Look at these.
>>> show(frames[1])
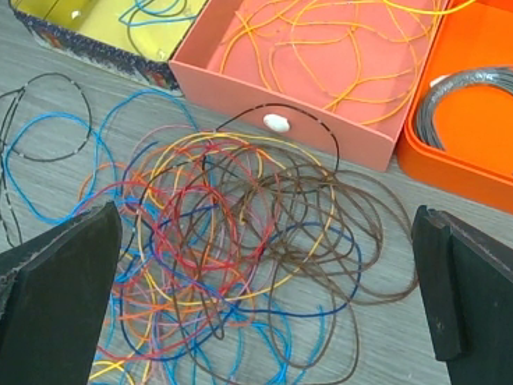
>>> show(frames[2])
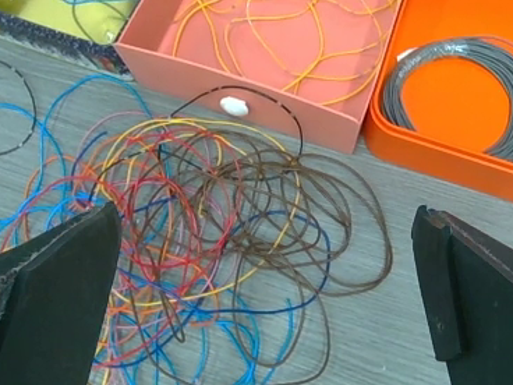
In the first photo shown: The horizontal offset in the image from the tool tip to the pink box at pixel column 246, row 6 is 28 mm left.
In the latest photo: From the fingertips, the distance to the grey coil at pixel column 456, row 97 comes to 318 mm.
